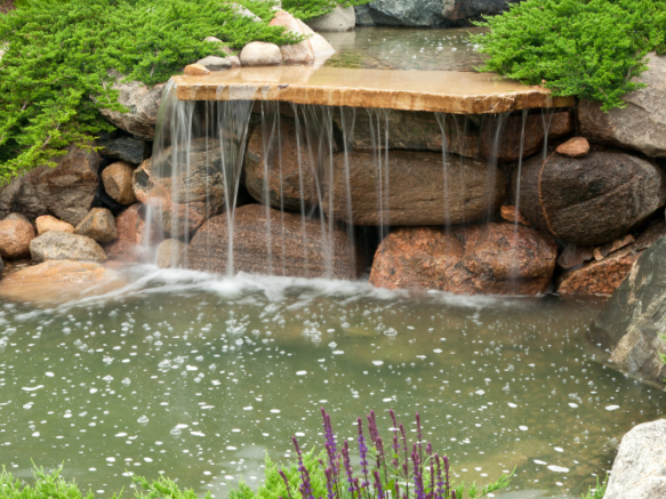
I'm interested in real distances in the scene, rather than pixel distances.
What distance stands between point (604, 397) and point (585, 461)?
825 millimetres

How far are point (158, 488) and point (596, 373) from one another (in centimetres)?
338

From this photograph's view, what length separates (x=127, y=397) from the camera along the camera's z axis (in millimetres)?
5292

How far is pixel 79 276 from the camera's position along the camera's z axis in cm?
756

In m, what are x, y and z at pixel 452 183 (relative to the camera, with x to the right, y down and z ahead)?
(1.05, -0.58, 7.25)

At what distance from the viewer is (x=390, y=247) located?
295 inches

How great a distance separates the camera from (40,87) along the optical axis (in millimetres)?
8176

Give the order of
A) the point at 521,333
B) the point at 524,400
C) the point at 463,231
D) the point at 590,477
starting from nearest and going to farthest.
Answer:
the point at 590,477
the point at 524,400
the point at 521,333
the point at 463,231

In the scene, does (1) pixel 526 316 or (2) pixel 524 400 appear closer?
(2) pixel 524 400

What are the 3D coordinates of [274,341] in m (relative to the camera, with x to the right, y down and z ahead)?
(-0.43, 0.69, 6.17)

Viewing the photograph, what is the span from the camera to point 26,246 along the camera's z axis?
322 inches

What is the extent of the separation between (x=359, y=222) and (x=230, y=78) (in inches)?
69.9

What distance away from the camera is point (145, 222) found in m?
8.26

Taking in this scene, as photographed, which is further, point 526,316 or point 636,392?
point 526,316

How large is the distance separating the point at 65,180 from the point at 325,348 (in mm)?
3764

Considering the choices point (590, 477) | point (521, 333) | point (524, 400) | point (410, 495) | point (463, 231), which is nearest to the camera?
point (410, 495)

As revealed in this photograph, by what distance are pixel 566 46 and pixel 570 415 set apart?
3.14 metres

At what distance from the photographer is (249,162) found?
780 centimetres

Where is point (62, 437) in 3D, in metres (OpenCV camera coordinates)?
(-1.56, 1.09, 4.80)

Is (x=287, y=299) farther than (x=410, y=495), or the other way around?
(x=287, y=299)

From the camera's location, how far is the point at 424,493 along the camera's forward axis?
252cm

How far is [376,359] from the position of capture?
230 inches

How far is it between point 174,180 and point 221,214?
21.7 inches
